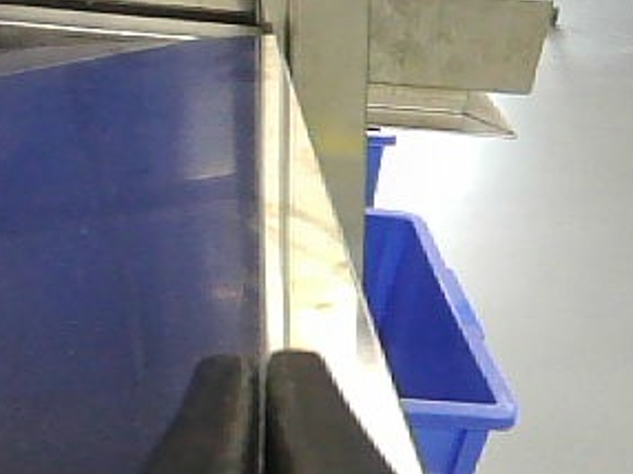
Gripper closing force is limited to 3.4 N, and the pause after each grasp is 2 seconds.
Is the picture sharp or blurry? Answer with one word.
Blurry
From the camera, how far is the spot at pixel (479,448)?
approx. 1.04m
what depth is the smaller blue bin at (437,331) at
approx. 1.20m
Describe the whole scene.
The camera looks down past dark gripper fingers at a shiny metal edge next to a dark blue surface on the left. To the right, an open blue plastic bin sits beside the metal structure, with part of another blue object behind it. A plain pale grey floor fills the right side.
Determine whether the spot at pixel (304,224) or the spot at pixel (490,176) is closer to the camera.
the spot at pixel (304,224)
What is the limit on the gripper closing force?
3.4 N
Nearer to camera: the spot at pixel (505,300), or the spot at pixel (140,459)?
the spot at pixel (140,459)
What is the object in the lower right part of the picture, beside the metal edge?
An open blue plastic bin
